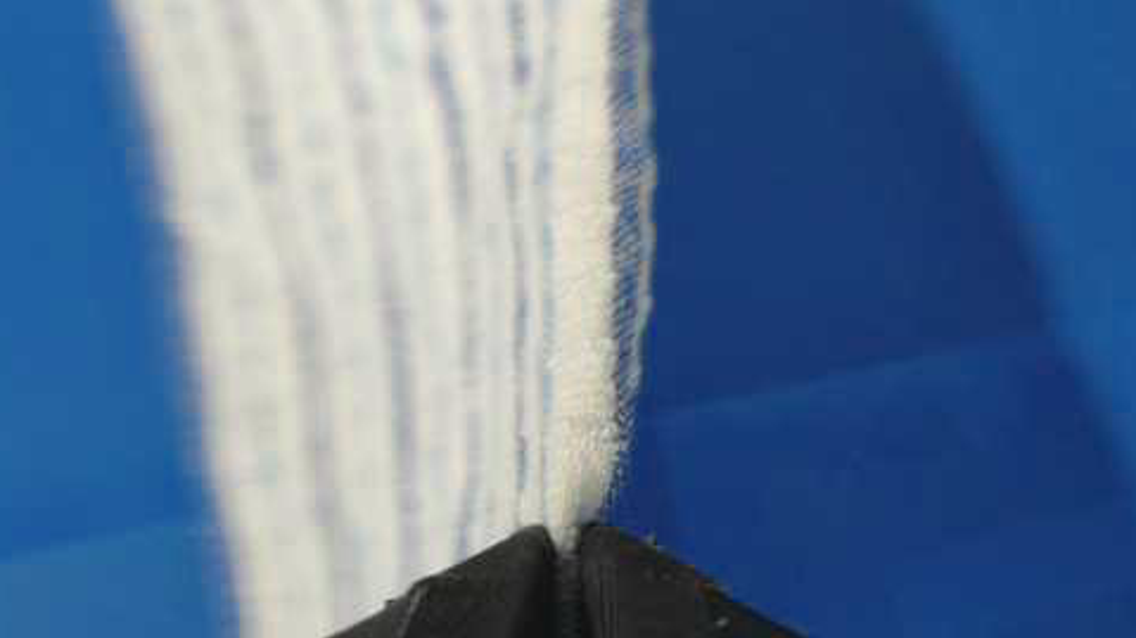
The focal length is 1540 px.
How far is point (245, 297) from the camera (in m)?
0.310
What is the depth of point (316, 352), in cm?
30.4
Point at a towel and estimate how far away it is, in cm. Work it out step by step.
Pixel: (418, 252)
Opposite edges: (180, 293), (648, 199)
Size in the image = sqrt((648 - 180)**2 + (293 - 199)**2) = 477 px
True size ~ 9.7 cm
Depth = focal length * true size / size in the image = 1540 * 9.7 / 477 = 31.3 cm
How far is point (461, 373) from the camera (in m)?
0.295
